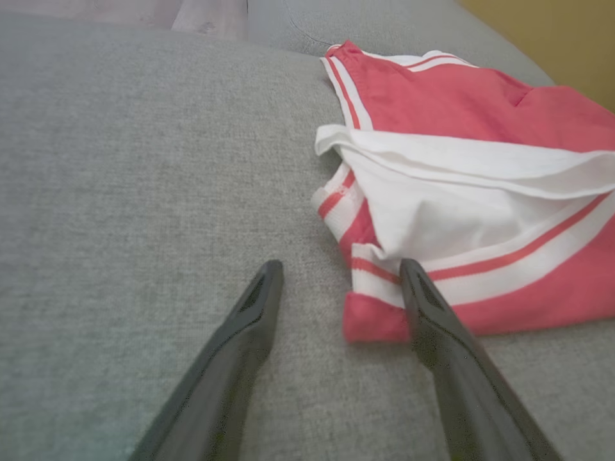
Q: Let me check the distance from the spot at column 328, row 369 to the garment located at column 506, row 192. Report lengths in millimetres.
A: 101 millimetres.
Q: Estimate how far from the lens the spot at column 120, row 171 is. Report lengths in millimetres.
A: 114 millimetres.
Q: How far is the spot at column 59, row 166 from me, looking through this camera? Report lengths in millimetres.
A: 111 millimetres.
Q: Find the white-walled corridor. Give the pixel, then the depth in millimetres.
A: The camera can't see the white-walled corridor from here.
